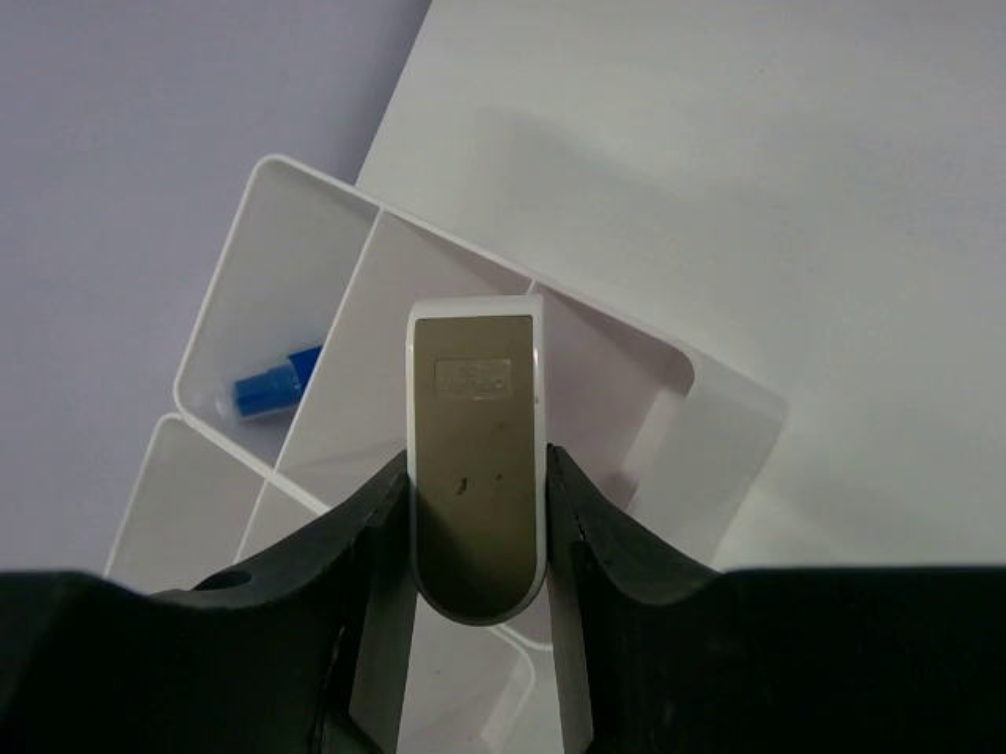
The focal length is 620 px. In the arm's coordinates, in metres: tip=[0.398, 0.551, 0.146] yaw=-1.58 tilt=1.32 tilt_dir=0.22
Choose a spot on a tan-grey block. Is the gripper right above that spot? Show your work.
Tan-grey block: at (475, 456)
Where the gripper would land: (689, 510)
Gap right in the image ≈ 0.019 m (measured in the arm's xy plane; from this camera angle, the point appears left of the landing spot)
Gap up in the image ≈ -0.006 m (measured in the arm's xy plane; from this camera angle, the point appears above the landing spot)
Image right, in the arm's axes = (cos(yaw), sin(yaw)) = (cos(-1.58), sin(-1.58)) = (-0.009, -1.000)
Image up, in the arm's axes = (-sin(yaw), cos(yaw)) = (1.000, -0.009)
Move = gap right * image right + gap up * image up = 0.019 * (-0.009, -1.000) + (-0.006) * (1.000, -0.009) = (-0.006, -0.019) m
Target = tip + move = (0.398, 0.551) + (-0.006, -0.019) = (0.392, 0.532) m
Distance to move = sqrt((-0.006)^2 + (-0.019)^2) = 0.01992 m
Lined up (within 0.02 m)? 0.01992 < 0.02, so yes
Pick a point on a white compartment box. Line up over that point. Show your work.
White compartment box: at (373, 239)
Where the gripper would land: (689, 510)
Gap right in the image ≈ -0.038 m
Gap up in the image ≈ 0.074 m
Image right, in the arm's axes = (cos(yaw), sin(yaw)) = (cos(-1.58), sin(-1.58)) = (-0.009, -1.000)
Image up, in the arm's axes = (-sin(yaw), cos(yaw)) = (1.000, -0.009)
Move = gap right * image right + gap up * image up = -0.038 * (-0.009, -1.000) + 0.074 * (1.000, -0.009) = (0.074, 0.037) m
Target = tip + move = (0.398, 0.551) + (0.074, 0.037) = (0.472, 0.588) m
Distance to move = sqrt(0.074^2 + 0.037^2) = 0.083 m
Lined up to begin with (within 0.02 m)? 0.083 >= 0.02, so no
